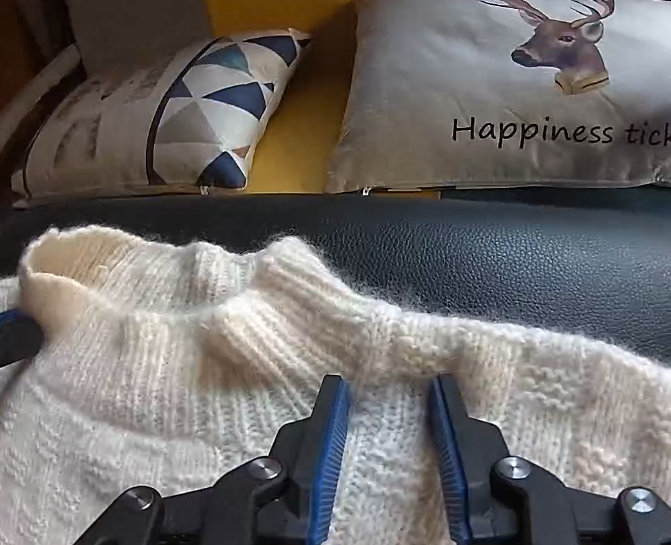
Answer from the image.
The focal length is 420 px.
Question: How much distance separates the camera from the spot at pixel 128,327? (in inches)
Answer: The spot at pixel 128,327 sits about 5.5 in away.

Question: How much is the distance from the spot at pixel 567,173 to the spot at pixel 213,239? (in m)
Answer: Estimated: 0.349 m.

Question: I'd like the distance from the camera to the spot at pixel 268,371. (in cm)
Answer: I'd say 11.8 cm.

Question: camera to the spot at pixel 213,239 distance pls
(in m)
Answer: Maybe 0.176 m.

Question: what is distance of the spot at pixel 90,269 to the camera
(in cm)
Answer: I'd estimate 16.3 cm.

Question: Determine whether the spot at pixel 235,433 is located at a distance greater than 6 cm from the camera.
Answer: yes

